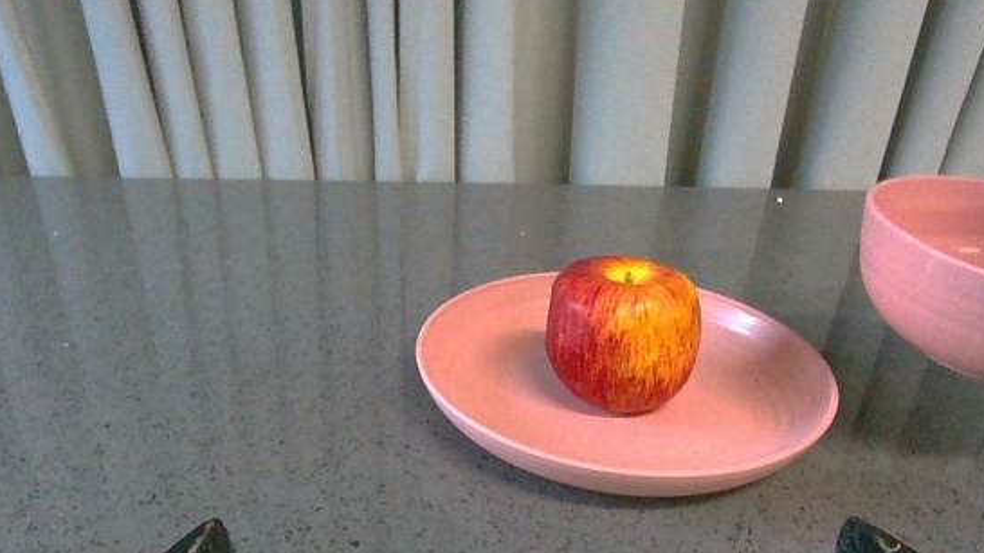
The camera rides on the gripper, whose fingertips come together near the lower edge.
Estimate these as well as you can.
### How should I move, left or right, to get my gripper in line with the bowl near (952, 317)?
Right.

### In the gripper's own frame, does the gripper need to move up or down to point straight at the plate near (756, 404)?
Down.

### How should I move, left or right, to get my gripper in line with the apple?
Right.

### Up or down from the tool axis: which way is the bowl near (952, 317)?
Down.

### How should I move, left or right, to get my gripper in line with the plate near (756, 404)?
Right.

